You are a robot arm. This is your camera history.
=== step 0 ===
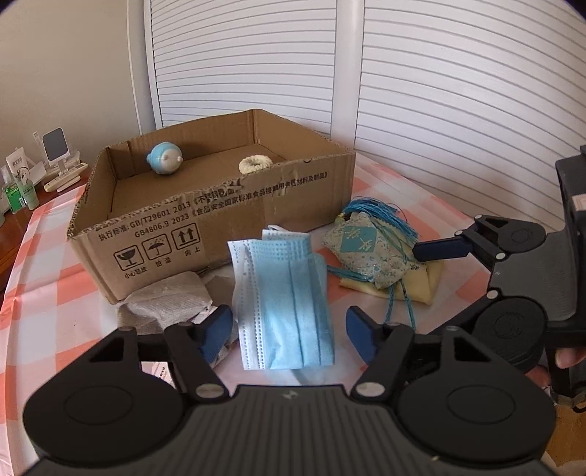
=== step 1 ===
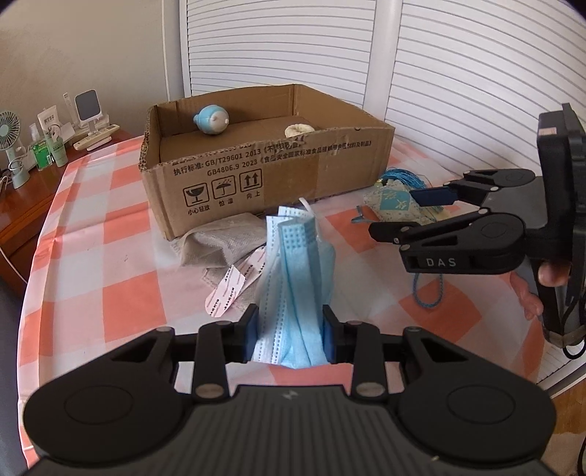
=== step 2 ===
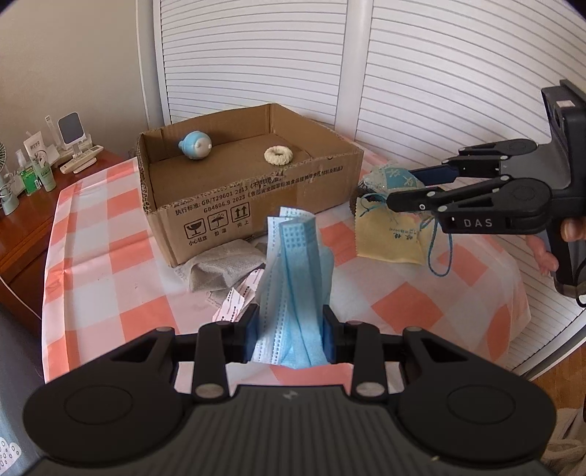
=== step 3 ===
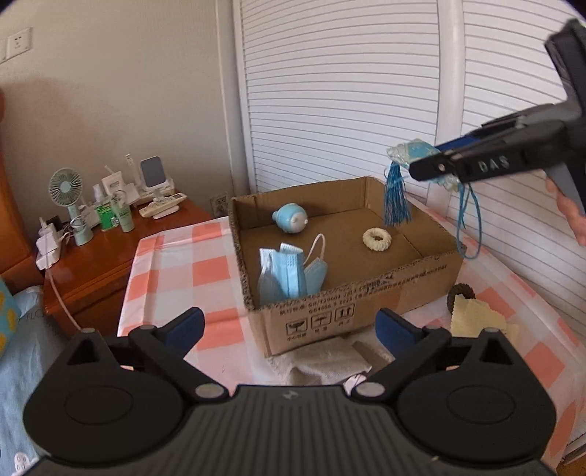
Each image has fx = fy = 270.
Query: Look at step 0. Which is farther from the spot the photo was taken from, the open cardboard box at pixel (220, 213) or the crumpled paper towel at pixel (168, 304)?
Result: the open cardboard box
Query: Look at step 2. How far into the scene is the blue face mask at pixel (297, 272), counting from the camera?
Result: 12.9 centimetres
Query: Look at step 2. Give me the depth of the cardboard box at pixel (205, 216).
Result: 25.3 centimetres
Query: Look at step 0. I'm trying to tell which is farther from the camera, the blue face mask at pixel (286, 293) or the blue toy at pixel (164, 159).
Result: the blue toy
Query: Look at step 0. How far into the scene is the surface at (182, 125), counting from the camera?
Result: 36.4 centimetres
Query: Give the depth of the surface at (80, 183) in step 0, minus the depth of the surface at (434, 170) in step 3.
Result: 34.7 centimetres
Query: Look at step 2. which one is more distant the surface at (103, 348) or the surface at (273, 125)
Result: the surface at (273, 125)
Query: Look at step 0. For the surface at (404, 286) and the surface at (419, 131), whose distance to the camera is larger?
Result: the surface at (419, 131)
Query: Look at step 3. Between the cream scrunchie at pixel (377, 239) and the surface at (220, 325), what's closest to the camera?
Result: the surface at (220, 325)
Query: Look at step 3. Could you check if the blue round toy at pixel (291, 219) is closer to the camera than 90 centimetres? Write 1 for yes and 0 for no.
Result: 1
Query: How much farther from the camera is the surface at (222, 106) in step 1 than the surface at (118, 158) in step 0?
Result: 5.9 centimetres
